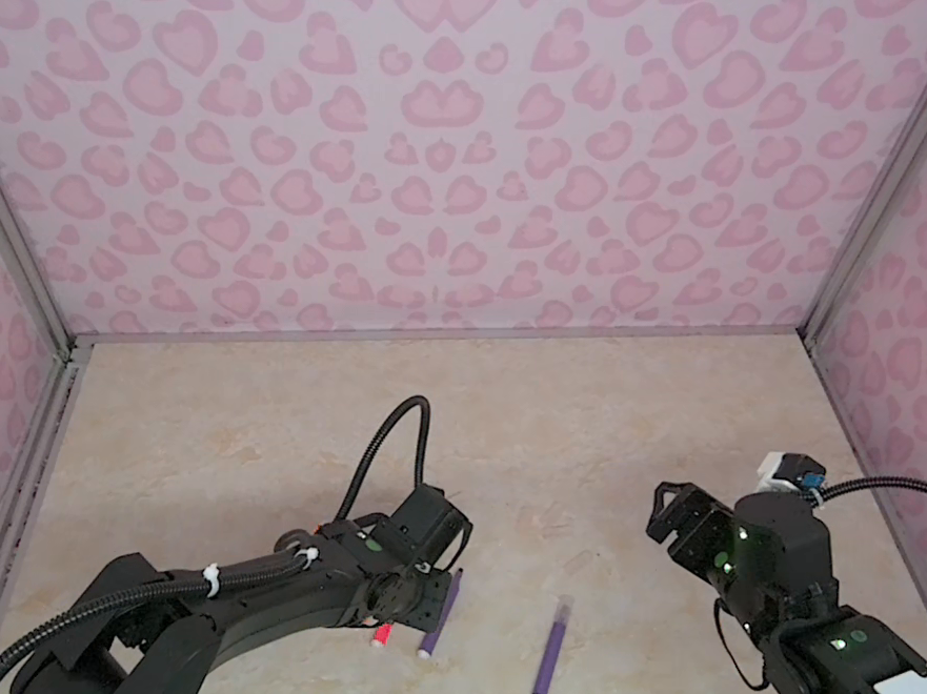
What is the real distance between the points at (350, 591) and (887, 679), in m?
0.388
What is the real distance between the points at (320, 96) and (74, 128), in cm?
31.5
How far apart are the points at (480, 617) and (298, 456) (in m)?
0.335
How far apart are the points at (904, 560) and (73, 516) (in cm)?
108.4
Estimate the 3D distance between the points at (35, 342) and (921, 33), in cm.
124.8
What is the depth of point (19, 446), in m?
1.156
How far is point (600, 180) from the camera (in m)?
1.066
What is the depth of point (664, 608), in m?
0.949
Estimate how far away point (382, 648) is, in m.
0.907
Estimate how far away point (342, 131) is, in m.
1.004
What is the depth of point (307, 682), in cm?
88.9
